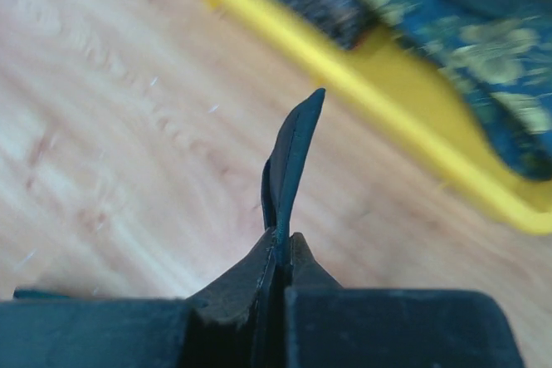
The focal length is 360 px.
Query: how far left or right do the fingers have to go to be in line with the cloth near [521, 65]
Result: Maybe 14.3 cm to the right.
Query: Given the gripper's current pointing direction, how far ahead of the fingertips is the cloth near [521, 65]?
Result: Estimated 12.0 cm.
